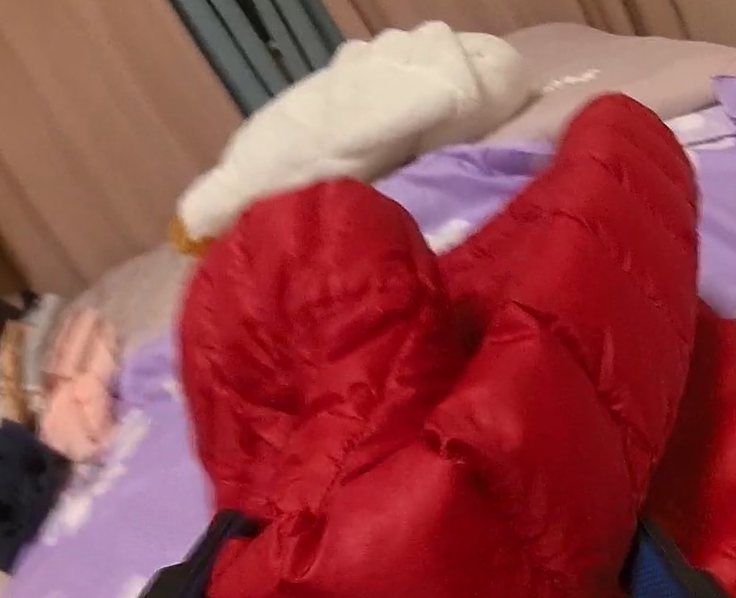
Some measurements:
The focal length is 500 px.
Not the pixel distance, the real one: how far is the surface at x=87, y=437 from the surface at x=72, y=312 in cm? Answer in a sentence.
The direct distance between the surface at x=87, y=437 and the surface at x=72, y=312 works out to 26.9cm.
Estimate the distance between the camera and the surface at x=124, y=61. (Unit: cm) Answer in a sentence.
The range from the camera to the surface at x=124, y=61 is 123.9cm.
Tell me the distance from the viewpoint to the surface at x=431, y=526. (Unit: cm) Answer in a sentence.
The distance between the camera and the surface at x=431, y=526 comes out to 6.7cm.
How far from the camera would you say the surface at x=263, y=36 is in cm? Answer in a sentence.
The z-distance from the camera to the surface at x=263, y=36 is 121.8cm.
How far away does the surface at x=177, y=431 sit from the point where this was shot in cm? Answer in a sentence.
The range from the camera to the surface at x=177, y=431 is 56.5cm.
